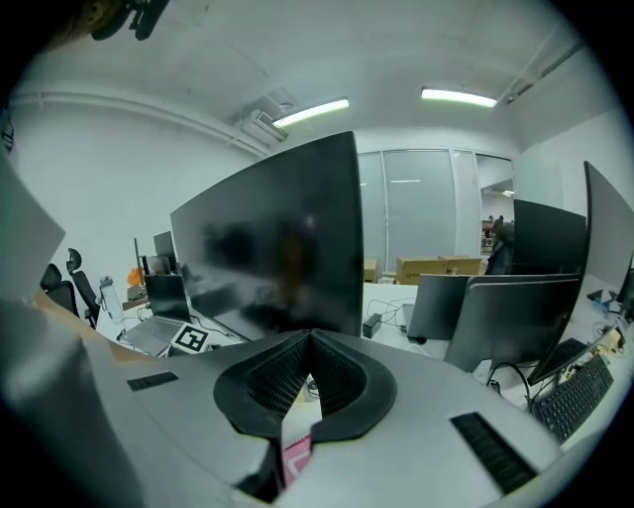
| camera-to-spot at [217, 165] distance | 7.0 ft |
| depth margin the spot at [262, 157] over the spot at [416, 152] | 3.7 ft |
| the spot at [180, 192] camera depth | 5.4 ft |
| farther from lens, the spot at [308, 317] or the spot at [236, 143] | The spot at [236, 143] |
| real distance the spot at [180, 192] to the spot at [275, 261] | 8.4 ft |
